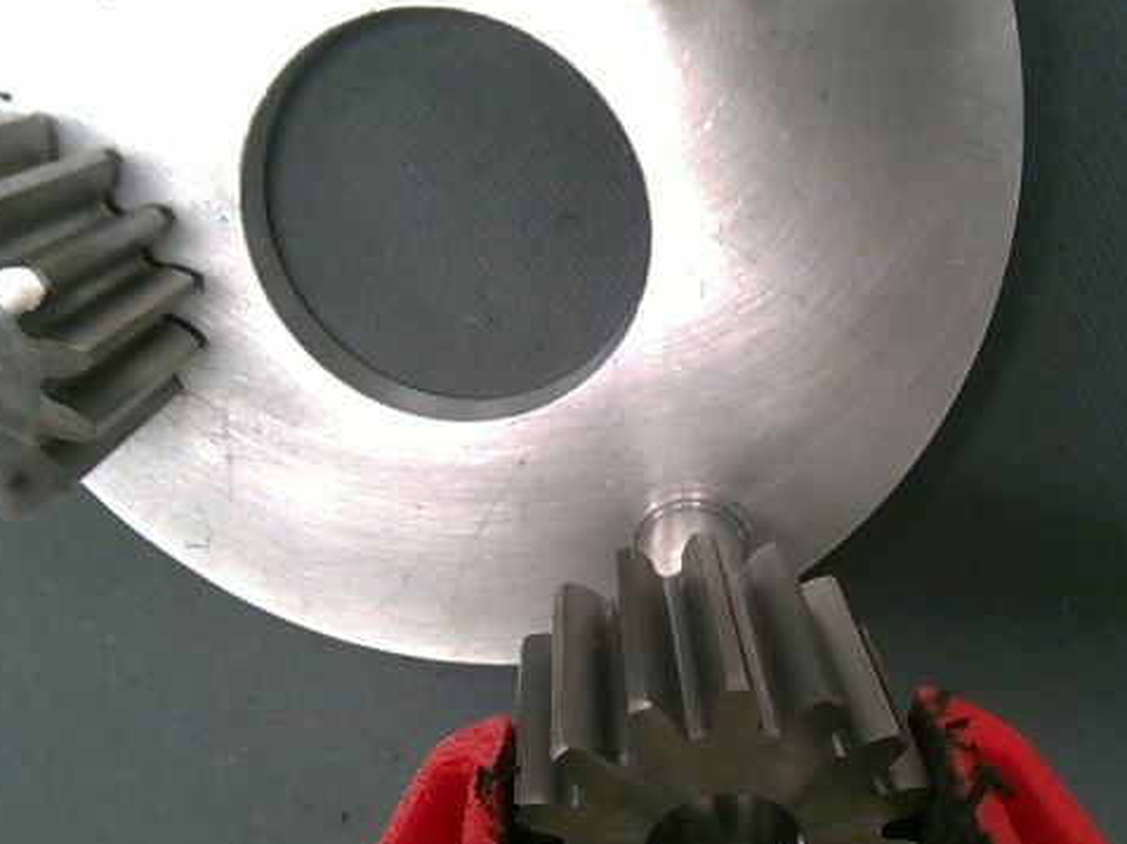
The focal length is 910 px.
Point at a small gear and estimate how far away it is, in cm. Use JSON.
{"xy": [29, 343], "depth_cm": 9.1}
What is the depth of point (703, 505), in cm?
12.8
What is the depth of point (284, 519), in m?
0.132
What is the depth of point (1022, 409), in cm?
12.7
